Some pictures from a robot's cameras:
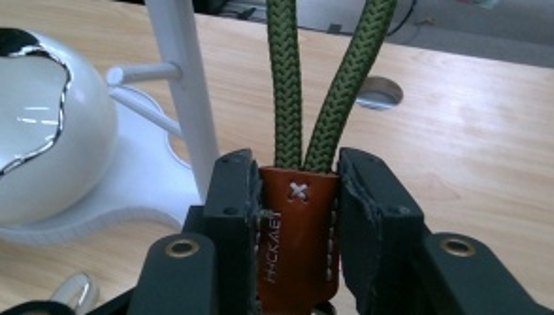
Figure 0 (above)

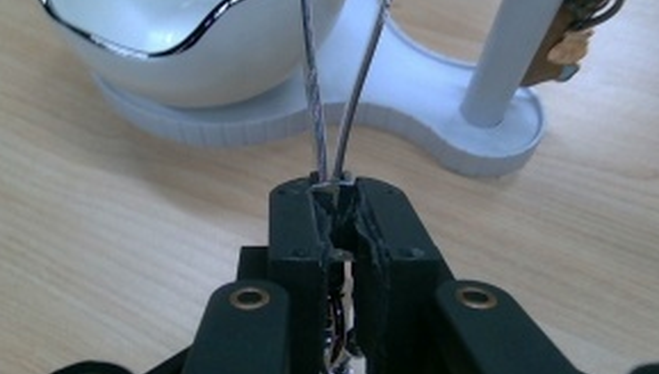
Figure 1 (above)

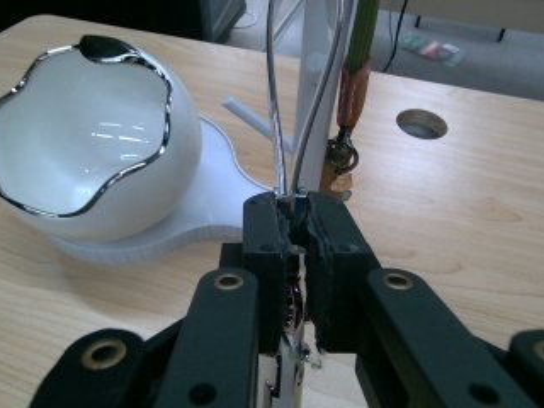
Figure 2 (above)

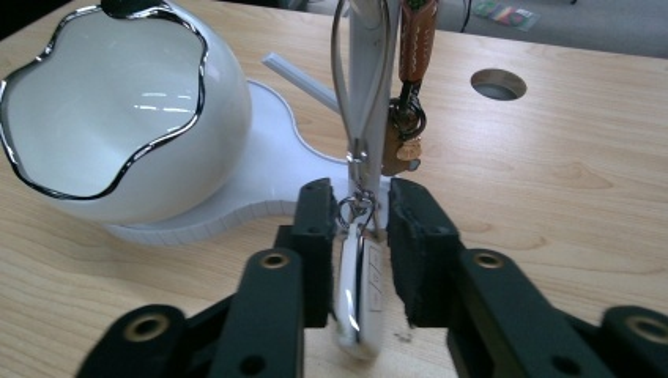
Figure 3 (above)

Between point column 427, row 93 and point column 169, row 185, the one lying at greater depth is point column 427, row 93.
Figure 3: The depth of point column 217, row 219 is 22.1 cm.
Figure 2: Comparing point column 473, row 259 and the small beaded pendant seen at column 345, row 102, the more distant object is point column 473, row 259.
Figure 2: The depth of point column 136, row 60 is 21.6 cm.
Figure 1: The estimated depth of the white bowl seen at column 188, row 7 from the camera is 25.1 cm.
